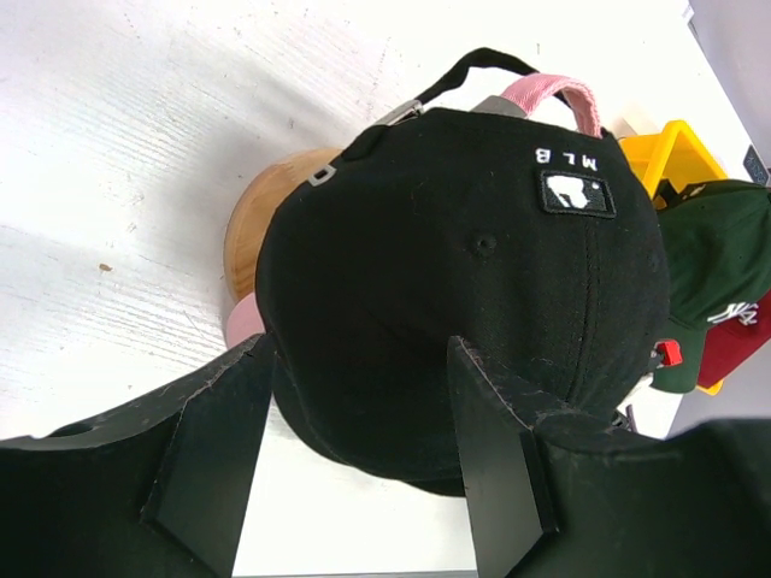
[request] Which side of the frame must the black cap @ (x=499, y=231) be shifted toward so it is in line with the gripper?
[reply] left
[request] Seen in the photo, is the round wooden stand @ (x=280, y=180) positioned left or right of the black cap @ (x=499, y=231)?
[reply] left
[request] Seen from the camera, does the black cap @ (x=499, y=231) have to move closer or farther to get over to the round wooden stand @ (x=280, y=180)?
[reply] farther
